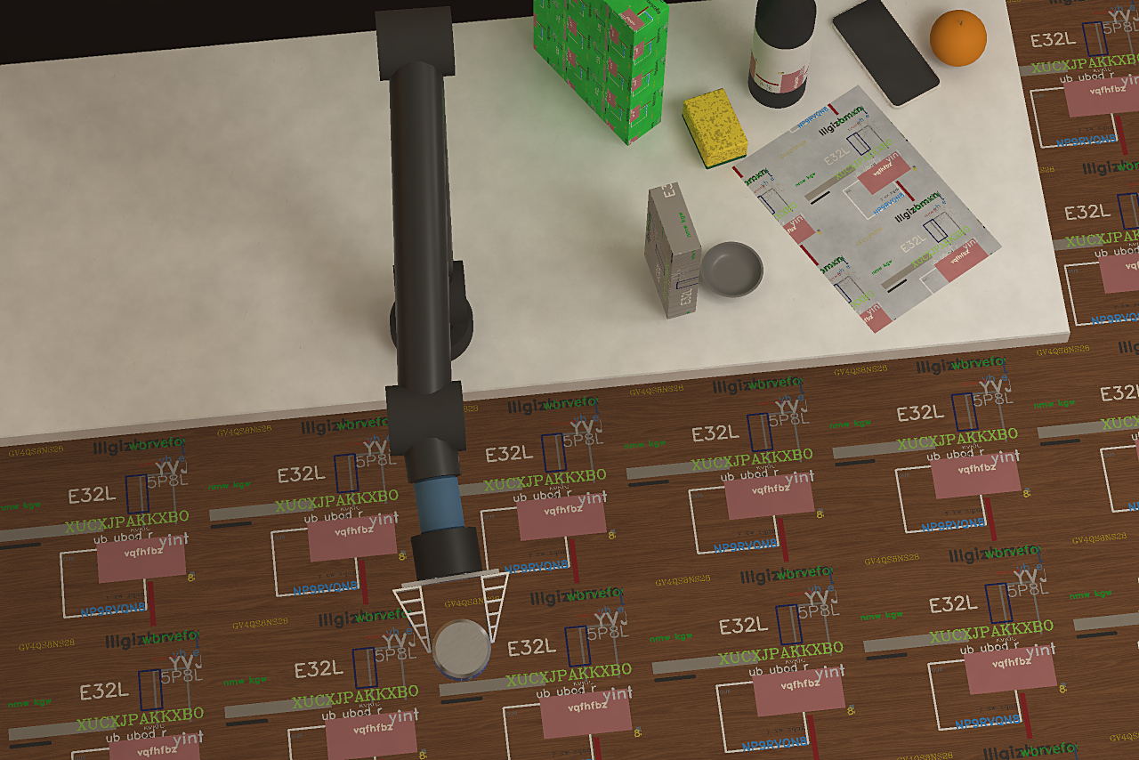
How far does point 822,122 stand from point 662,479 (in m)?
0.693

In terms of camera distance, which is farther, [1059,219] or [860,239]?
[1059,219]

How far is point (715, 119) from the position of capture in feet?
15.106

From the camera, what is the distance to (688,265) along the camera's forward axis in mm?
4402

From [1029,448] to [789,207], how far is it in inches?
29.02

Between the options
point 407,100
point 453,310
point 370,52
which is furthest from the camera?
point 370,52

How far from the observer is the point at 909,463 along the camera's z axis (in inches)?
201.85

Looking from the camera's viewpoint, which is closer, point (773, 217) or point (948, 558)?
point (773, 217)

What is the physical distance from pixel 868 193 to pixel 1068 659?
810 mm

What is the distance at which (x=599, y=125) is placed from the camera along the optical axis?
464.4 cm

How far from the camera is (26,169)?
15.105 ft

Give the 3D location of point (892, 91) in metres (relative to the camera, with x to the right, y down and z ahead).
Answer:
(0.423, -0.378, 4.662)

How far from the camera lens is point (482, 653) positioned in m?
3.980

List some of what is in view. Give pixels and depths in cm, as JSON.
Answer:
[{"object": "bowl", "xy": [731, 269], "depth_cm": 455.1}, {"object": "sponge", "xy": [714, 128], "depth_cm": 459.9}]

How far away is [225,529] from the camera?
506.8cm

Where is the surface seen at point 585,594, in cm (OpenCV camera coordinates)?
(2.2, 30.3, 503.3)

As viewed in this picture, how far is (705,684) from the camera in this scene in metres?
4.977

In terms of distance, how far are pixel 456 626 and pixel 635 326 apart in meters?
0.671
